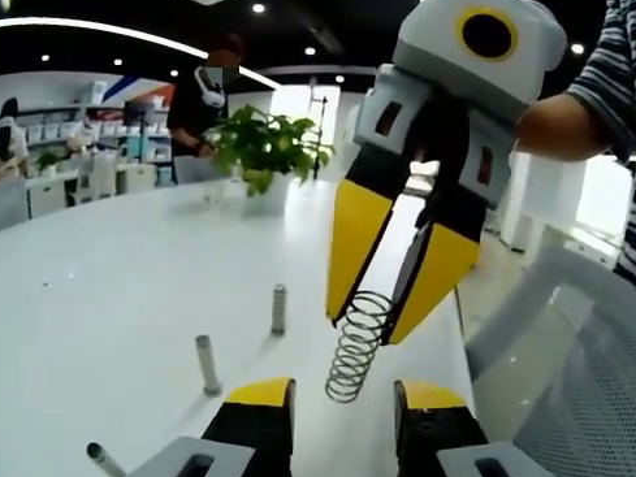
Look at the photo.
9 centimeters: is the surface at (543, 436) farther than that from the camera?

Yes

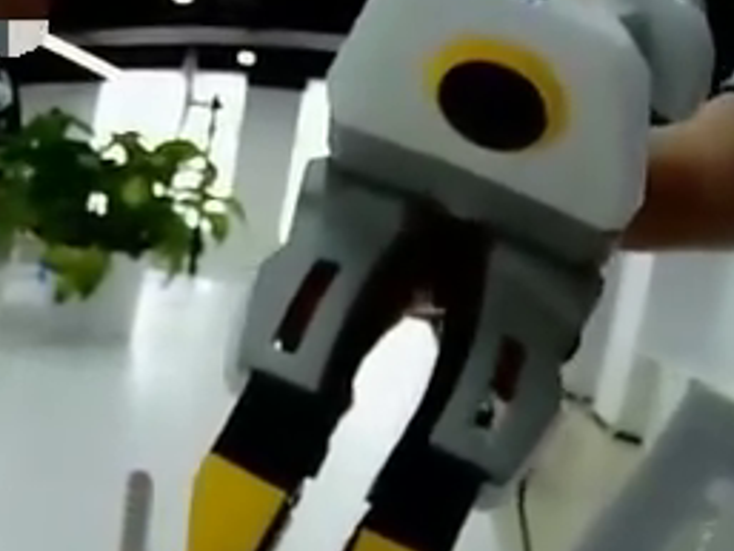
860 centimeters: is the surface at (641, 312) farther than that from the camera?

No

